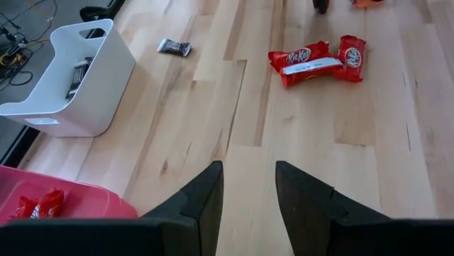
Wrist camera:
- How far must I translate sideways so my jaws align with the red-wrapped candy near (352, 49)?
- Close to 16.2 cm right.
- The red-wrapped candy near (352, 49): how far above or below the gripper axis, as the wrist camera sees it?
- Moving 5.2 cm up aligns it.
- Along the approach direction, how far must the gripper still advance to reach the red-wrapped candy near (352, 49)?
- 24.4 cm more.
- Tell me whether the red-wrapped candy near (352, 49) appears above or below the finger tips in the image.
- In the image, the red-wrapped candy near (352, 49) is above the finger tips.
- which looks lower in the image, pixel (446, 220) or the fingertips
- In the image, pixel (446, 220) appears lower than the fingertips.
